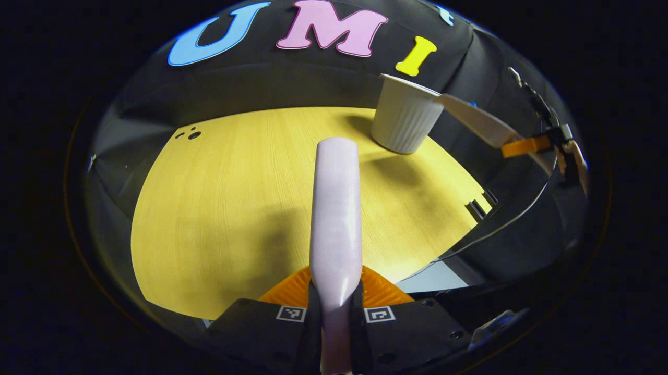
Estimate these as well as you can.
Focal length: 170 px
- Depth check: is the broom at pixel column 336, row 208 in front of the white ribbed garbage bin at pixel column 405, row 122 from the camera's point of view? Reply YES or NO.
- YES.
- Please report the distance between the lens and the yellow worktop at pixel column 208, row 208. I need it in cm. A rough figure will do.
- The camera is 25 cm from the yellow worktop at pixel column 208, row 208.
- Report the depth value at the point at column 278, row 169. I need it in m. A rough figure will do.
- It's roughly 0.33 m from the lens.
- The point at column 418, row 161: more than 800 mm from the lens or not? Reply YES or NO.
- NO.
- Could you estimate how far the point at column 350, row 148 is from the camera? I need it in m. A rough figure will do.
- The camera is 0.14 m from the point at column 350, row 148.
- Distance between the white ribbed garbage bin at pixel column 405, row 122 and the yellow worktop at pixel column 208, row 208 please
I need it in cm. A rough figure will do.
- Roughly 50 cm in a straight line.
